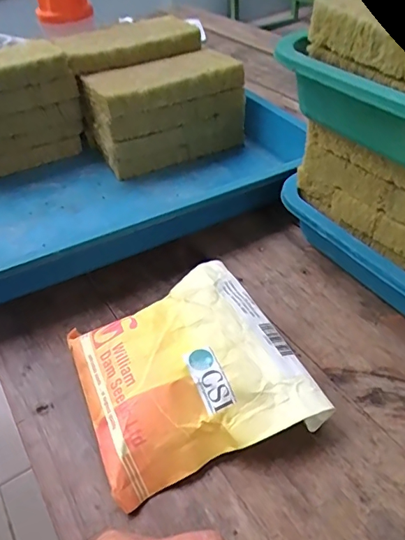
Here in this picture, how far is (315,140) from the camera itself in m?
0.322

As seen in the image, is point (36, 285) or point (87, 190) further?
point (87, 190)

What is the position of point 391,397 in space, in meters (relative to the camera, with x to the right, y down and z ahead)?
(0.113, 0.076, 0.282)

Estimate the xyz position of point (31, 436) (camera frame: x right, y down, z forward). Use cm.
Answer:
(-10.1, 9.8, 27.6)

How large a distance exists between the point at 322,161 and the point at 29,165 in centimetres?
32.5

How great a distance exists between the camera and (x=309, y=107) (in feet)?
0.990

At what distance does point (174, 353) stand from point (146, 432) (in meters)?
0.046

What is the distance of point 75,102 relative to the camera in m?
0.477

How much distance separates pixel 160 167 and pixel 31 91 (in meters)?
0.142

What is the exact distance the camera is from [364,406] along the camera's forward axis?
0.278 m

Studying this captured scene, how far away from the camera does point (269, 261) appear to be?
37.7 cm

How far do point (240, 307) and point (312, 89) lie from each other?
0.471 feet

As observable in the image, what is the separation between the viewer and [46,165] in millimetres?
509

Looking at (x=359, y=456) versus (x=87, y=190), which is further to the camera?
(x=87, y=190)

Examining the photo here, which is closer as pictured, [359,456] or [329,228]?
[359,456]

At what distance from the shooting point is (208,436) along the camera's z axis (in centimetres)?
25.4

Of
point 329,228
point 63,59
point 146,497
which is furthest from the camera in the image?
point 63,59

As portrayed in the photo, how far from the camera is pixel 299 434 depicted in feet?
0.878

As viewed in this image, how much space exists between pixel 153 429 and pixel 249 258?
6.82 inches

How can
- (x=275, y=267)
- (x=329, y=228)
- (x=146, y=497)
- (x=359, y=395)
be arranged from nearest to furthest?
(x=146, y=497), (x=359, y=395), (x=329, y=228), (x=275, y=267)

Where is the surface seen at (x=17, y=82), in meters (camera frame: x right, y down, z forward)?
(-0.174, -0.176, 0.435)

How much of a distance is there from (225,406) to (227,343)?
37 mm

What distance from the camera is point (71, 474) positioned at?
0.845 ft
